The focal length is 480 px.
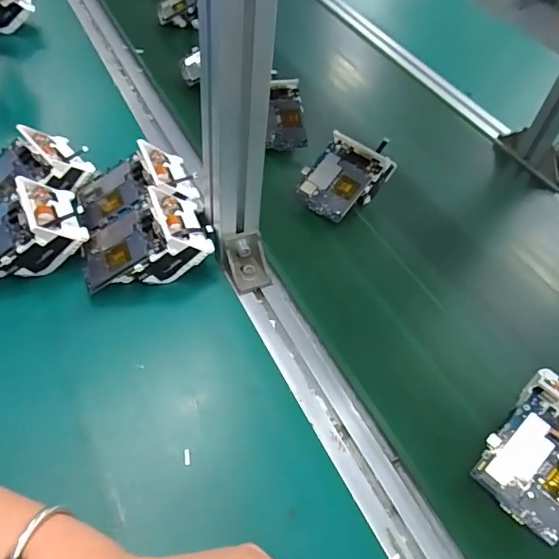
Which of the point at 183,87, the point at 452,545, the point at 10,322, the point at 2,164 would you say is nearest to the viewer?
the point at 452,545

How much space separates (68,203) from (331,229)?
266mm

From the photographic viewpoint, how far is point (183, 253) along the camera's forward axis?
0.426 m

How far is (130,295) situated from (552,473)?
0.374 m

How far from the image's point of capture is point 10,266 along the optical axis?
16.68 inches

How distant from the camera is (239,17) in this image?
316 millimetres

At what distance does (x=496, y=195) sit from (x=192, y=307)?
434 mm

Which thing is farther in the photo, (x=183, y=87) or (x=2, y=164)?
(x=183, y=87)

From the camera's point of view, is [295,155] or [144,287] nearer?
[144,287]

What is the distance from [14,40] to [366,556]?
2.751 feet

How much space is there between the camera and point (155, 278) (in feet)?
1.434

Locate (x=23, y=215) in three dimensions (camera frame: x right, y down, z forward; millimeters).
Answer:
(-225, -56, 427)

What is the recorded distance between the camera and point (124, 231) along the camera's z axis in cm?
44.4

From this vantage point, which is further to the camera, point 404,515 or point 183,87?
point 183,87

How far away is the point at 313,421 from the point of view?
1.242 feet

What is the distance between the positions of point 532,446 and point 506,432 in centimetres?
2.0

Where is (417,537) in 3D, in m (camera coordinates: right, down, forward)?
(0.098, 0.183, 0.336)

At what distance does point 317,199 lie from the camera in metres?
0.530

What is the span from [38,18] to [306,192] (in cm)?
57.7

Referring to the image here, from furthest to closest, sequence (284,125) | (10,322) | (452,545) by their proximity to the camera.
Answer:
(284,125), (10,322), (452,545)

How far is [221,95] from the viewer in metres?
0.394

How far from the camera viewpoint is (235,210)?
1.453 ft

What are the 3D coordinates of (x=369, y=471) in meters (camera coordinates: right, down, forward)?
(0.070, 0.150, 0.369)
